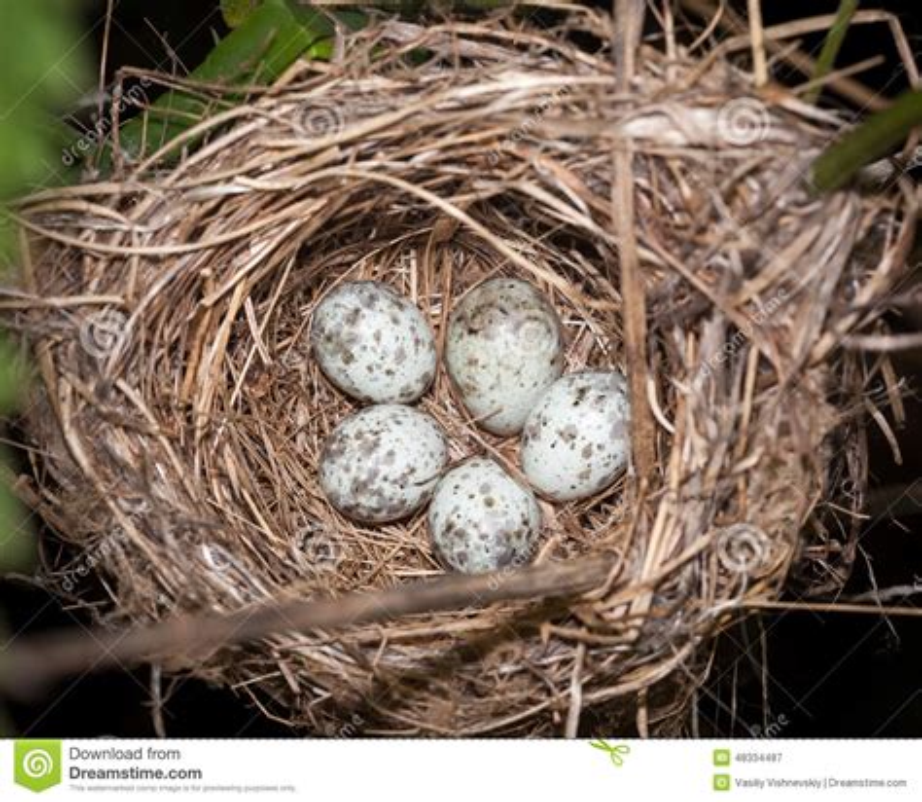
- camera depth of point (734,180): 22.6 cm.
- the speckled egg near (502,351) depth value: 27.1 cm.
- depth of point (572,185): 23.7 cm.
- point (913,460) observed depth: 26.7 cm.
- depth to point (211,183): 24.4 cm.
